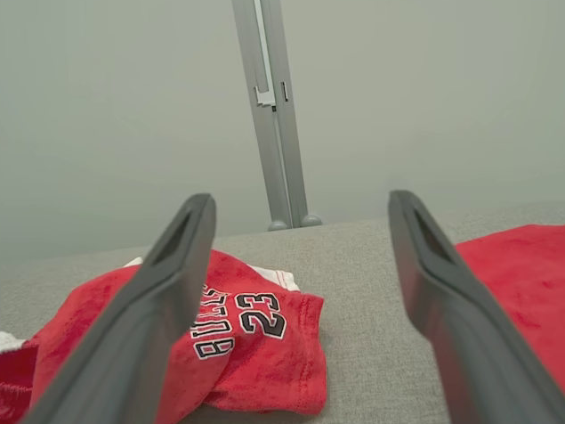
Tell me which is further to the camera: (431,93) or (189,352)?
(431,93)

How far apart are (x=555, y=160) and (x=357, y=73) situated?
0.409 metres

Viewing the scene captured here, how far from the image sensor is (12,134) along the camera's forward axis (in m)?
0.817

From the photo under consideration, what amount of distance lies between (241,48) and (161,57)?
14.3 centimetres

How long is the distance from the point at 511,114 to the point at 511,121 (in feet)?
0.044

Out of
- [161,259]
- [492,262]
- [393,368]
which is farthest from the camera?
[492,262]

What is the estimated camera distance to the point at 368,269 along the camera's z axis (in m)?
0.432

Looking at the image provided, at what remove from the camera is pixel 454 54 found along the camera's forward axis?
0.731m

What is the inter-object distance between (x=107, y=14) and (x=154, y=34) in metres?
0.086

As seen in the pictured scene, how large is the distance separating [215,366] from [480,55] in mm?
697

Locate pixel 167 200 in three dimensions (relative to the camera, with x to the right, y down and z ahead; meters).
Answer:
(-0.226, -0.023, 0.861)

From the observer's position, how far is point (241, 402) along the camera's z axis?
0.272 meters

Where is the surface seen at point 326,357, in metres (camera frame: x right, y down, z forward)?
(0.032, 0.106, 0.334)

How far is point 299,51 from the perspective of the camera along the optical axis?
29.15 inches

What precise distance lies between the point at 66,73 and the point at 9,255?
42.0 cm

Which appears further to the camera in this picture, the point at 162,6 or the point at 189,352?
the point at 162,6

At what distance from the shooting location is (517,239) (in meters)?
0.377

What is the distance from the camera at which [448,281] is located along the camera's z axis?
3.16 inches

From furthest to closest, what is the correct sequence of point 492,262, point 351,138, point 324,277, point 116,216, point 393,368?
point 116,216, point 351,138, point 324,277, point 492,262, point 393,368

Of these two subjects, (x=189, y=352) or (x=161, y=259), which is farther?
(x=189, y=352)

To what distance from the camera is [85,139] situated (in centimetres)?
81.6

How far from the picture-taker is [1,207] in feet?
2.896

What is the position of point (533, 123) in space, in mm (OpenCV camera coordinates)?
(454, -160, 775)
